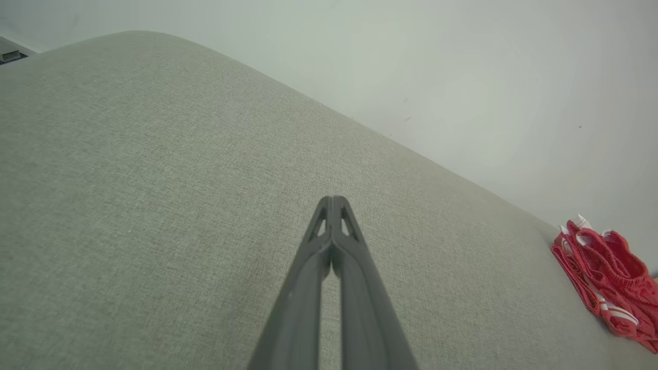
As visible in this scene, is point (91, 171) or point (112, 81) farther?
point (112, 81)

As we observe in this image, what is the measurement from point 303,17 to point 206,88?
30.2cm

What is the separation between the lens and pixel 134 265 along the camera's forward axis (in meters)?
0.14

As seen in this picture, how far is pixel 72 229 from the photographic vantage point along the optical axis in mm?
133

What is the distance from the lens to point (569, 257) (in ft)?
1.24

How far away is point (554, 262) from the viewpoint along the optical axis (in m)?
0.37

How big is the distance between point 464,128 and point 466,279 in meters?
0.45

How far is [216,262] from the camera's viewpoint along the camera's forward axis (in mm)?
154

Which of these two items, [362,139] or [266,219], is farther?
[362,139]

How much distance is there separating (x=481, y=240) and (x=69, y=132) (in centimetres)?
41.1

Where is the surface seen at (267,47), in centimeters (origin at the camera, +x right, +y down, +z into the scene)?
(-12.2, -26.9, 51.2)

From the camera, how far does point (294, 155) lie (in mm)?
252

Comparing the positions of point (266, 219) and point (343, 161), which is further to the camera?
point (343, 161)

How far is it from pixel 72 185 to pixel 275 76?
18.14 inches

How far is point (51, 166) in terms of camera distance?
0.494 feet

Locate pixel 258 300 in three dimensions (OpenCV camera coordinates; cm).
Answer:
(-4.1, 7.5, 15.0)

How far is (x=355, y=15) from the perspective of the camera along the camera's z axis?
0.47 metres
